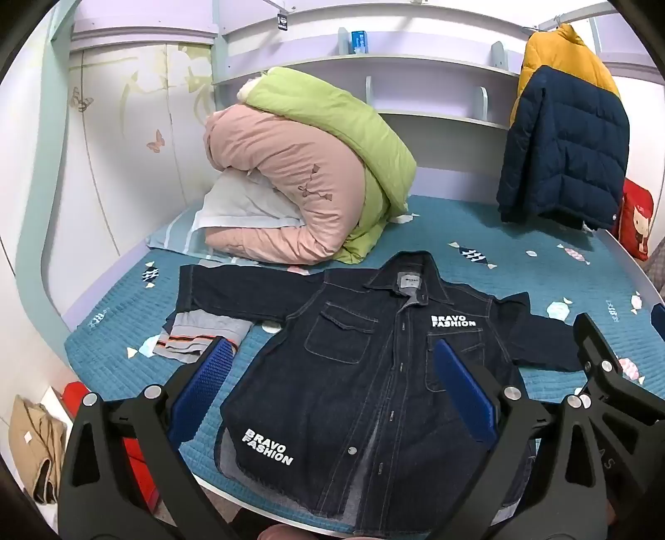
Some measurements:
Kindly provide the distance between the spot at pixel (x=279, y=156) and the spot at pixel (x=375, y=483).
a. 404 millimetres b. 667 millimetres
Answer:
b
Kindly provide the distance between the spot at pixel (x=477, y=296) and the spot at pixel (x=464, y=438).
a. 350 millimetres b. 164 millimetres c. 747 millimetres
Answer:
a
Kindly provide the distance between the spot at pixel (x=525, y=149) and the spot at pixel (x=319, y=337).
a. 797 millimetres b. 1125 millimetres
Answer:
a
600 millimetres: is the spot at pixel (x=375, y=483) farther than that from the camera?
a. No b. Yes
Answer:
a
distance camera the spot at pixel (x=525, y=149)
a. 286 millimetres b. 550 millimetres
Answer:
b
